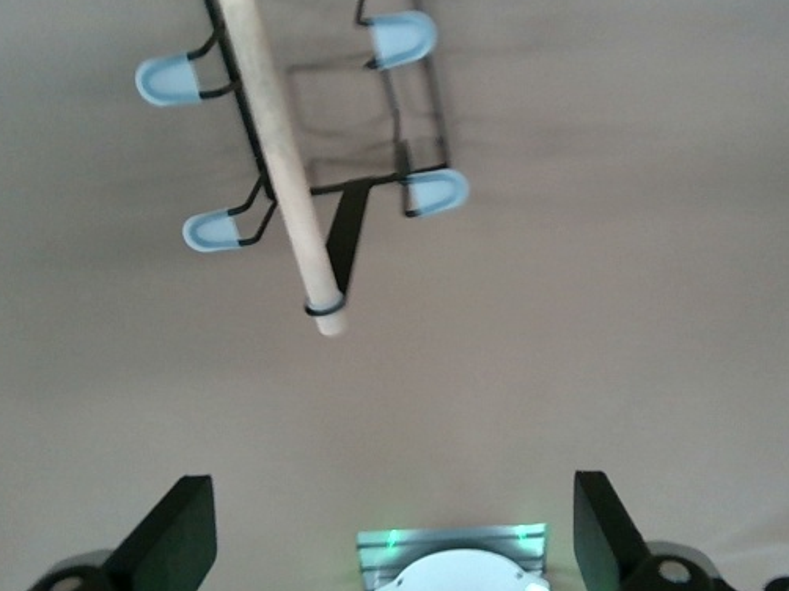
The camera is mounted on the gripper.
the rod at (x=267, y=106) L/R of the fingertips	left
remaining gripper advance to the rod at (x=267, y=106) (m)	0.07
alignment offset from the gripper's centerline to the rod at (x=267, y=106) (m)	0.05 left, 0.11 up
